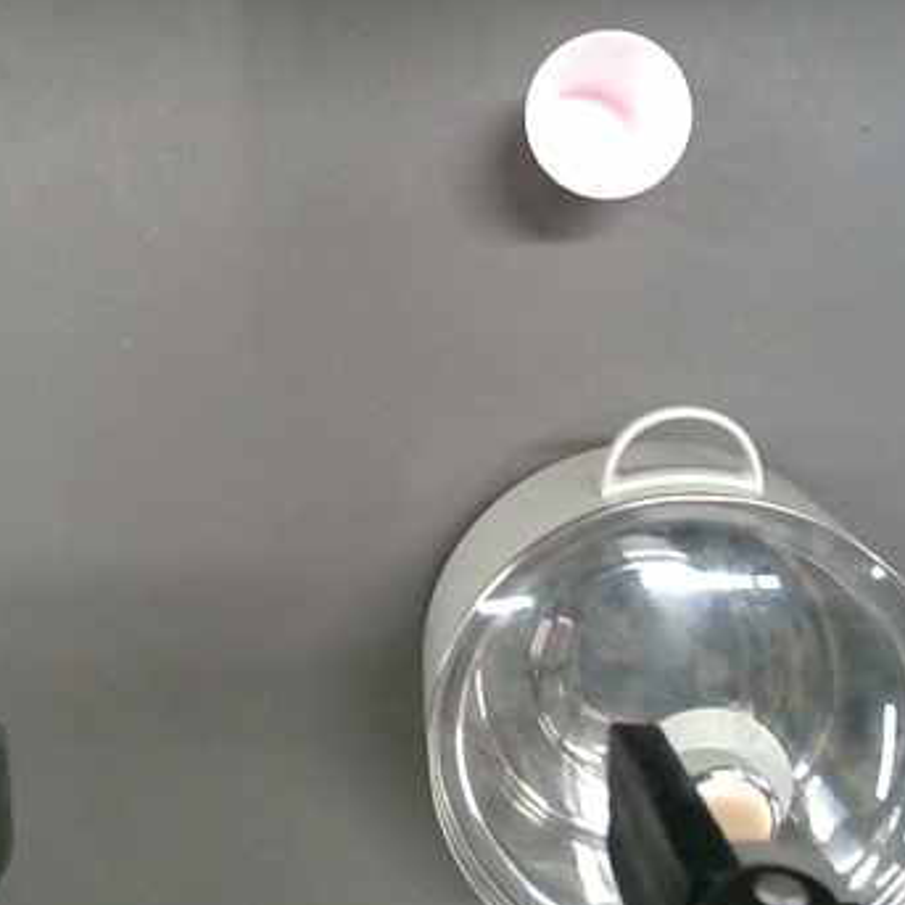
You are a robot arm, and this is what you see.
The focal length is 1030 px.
Operator: Could a parallel gripper set to 0.05 meters close around the pink cup?
Robot: nope
Operator: Please report the distance between the lens and the pink cup.
Robot: About 0.534 meters from the camera.
